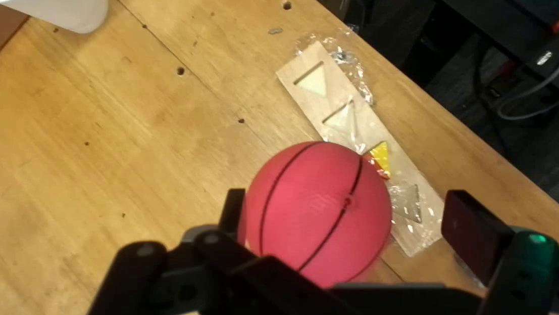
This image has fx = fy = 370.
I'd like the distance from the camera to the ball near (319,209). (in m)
0.248 m

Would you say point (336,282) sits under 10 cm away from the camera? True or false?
False

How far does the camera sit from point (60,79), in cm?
42.6 cm

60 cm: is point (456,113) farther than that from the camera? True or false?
True

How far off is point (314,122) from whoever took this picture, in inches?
13.9 in

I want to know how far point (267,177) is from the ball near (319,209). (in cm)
4.7 cm

